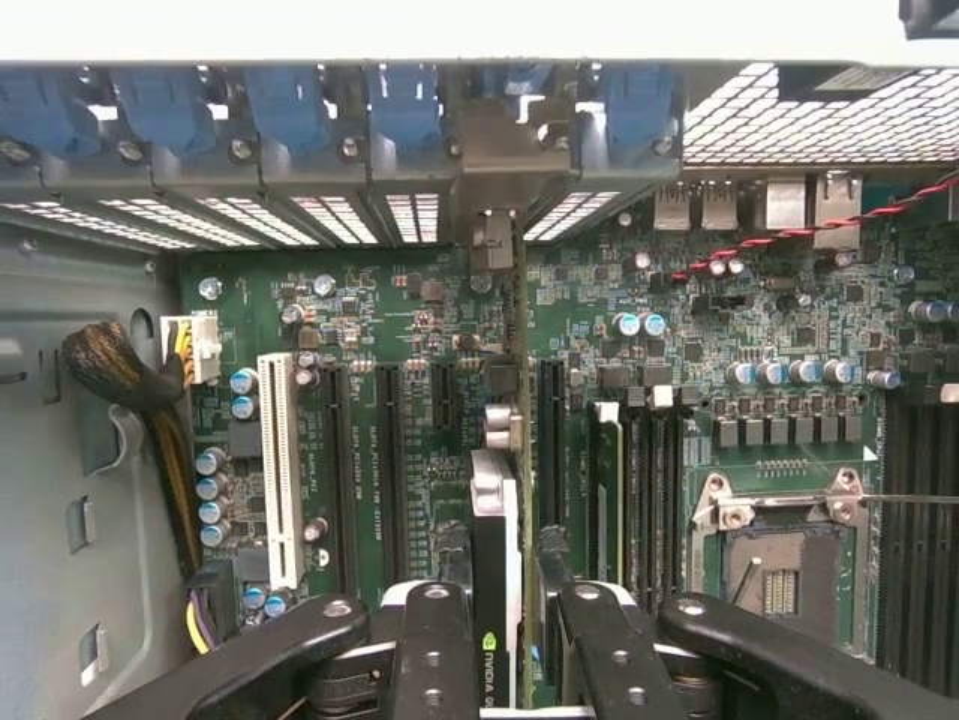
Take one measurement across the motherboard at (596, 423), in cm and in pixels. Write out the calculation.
Physical size: about 27.8 cm
Edge pixels: (192, 405), (887, 436)
Size in pixels = sqrt((887 - 192)^2 + (436 - 405)^2) = 696 px
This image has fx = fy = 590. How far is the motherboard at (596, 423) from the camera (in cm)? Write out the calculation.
Depth = focal length * physical size / size in pixels = 590 * 27.8 / 696 = 23.6 cm
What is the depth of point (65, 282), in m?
0.16
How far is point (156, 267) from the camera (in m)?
0.21
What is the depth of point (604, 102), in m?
0.11
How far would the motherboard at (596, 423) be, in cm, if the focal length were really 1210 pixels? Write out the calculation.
Depth = focal length * physical size / size in pixels = 1210 * 27.8 / 696 = 48.3 cm
